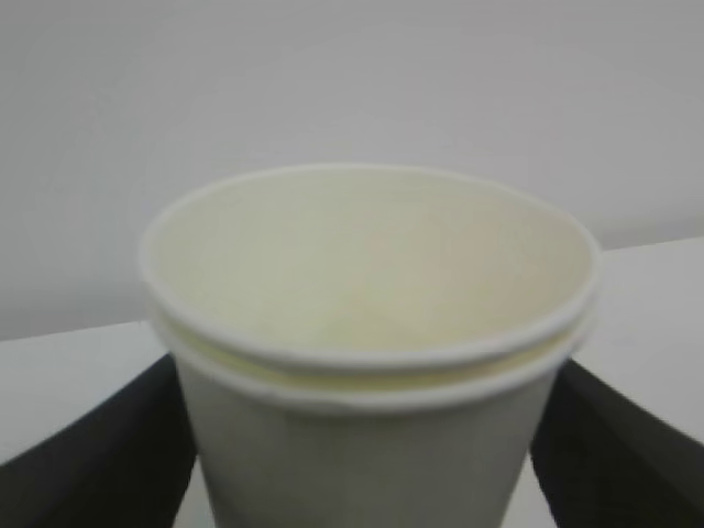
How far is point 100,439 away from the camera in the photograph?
82 millimetres

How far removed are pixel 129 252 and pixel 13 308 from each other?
54mm

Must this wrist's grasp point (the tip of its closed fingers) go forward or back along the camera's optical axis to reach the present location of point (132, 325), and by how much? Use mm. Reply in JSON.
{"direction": "forward", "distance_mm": 91}

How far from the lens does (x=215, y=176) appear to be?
23.4cm

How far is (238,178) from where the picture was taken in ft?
0.779

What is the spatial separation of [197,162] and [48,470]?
17.0cm

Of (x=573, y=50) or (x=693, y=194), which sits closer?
(x=573, y=50)

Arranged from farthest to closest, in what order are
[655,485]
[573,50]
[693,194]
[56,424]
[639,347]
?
[693,194]
[573,50]
[639,347]
[56,424]
[655,485]

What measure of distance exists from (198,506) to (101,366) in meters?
0.073

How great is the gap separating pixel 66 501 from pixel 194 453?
1.85 inches

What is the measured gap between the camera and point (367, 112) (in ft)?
0.786

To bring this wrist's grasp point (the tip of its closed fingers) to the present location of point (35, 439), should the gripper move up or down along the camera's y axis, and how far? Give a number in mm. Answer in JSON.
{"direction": "down", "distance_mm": 23}

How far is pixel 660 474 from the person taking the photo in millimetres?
72

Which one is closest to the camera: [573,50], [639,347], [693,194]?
[639,347]

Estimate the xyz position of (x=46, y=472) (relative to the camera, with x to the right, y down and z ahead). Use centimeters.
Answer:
(-4.1, 3.0, 7.3)

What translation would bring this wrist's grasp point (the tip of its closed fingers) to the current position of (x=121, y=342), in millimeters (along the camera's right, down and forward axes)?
(-87, 4, 80)

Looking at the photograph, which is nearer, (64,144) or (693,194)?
(64,144)

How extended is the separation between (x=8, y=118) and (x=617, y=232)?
31.0 centimetres

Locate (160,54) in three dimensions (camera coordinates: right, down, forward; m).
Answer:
(-0.072, -0.072, 0.205)

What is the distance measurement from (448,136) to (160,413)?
196 mm

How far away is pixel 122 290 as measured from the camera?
0.813 feet

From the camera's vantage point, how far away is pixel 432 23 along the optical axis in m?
0.228

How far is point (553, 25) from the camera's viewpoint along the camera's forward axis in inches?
9.62

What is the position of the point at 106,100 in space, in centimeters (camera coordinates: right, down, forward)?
(-9.4, -5.5, 20.8)

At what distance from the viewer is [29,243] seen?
0.742ft

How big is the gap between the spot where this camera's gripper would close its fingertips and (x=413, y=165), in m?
0.158

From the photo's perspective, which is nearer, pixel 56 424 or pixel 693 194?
pixel 56 424
